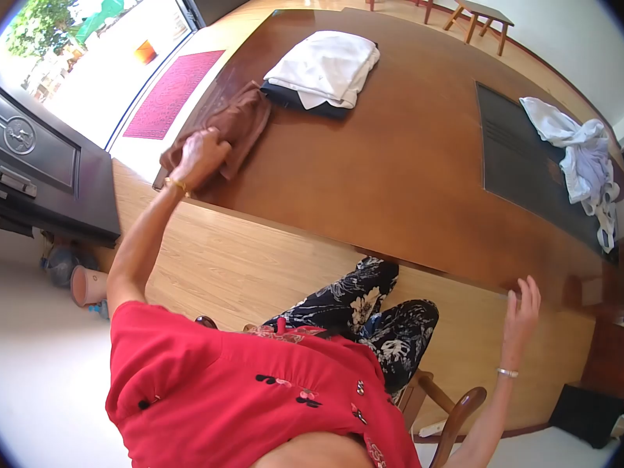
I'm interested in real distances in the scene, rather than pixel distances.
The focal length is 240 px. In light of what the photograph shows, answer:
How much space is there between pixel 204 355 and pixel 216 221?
42.42 inches

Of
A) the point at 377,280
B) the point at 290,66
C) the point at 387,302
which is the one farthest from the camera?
the point at 387,302

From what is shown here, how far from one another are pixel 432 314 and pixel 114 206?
210.6 centimetres

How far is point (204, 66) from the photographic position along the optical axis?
148.1 centimetres

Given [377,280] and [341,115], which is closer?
[341,115]

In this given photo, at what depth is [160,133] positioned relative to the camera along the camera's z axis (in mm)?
1353

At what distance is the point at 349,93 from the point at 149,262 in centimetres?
46.9

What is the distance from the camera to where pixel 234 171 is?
1.420 ft

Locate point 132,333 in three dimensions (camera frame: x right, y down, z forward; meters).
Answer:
(-0.180, 0.099, 0.176)

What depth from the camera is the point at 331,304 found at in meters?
0.535

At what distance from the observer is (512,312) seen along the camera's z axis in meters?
0.293

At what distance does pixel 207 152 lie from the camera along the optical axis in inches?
14.50

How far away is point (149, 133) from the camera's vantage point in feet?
4.505

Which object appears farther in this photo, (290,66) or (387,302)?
(387,302)

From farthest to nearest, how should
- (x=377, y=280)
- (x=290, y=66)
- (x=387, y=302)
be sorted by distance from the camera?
(x=387, y=302) > (x=377, y=280) > (x=290, y=66)

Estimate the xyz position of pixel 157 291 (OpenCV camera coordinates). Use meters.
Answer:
(-0.822, 0.302, 1.064)

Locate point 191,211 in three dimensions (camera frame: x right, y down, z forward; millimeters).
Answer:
(-669, -126, 1226)

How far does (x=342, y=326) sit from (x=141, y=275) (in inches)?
16.22

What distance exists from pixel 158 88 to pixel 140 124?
0.440m

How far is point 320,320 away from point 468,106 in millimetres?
628

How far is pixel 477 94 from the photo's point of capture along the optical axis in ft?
1.484

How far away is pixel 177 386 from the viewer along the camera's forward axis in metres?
0.144
